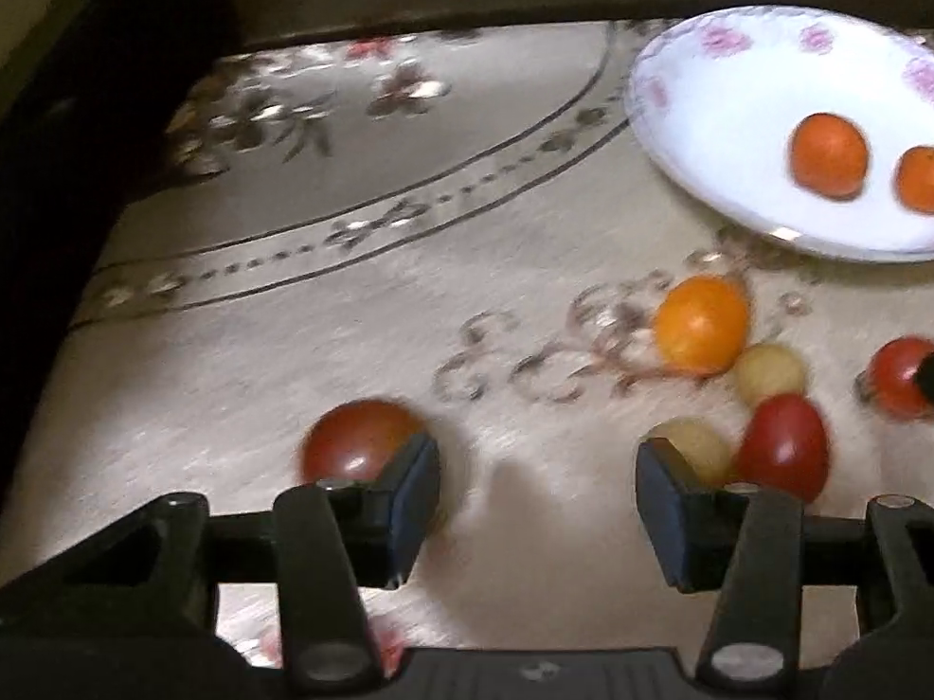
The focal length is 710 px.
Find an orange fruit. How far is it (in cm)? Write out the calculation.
Location: (703, 316)
Edge pixels: (701, 276), (701, 376)
Span in the image = 376 - 276 = 100 px
True span ~ 3.2 cm
Depth = focal length * true span / span in the image = 710 * 3.2 / 100 = 22.7 cm
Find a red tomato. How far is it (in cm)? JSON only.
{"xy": [781, 453], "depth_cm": 18.3}
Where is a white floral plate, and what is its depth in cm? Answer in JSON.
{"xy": [719, 90], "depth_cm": 32.0}
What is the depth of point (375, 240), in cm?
27.5
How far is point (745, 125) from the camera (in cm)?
31.0
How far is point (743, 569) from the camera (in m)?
0.077
